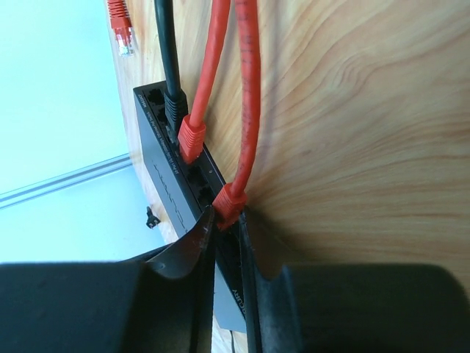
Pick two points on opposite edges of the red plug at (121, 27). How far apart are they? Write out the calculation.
Real size ≈ 1.5 cm
Edges: (112, 29), (131, 26)
Size in pixels = √((131 - 112)² + (29 - 26)²) = 19 px
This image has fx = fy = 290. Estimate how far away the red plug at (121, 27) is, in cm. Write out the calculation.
Distance from the camera = focal length · real size / size in pixels = 290 · 1.5 / 19 = 22.9 cm
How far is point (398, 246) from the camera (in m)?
0.070
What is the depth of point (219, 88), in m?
0.129
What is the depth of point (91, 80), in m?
0.440
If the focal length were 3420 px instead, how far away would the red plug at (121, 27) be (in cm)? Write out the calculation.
Distance from the camera = focal length · real size / size in pixels = 3420 · 1.5 / 19 = 270.0 cm
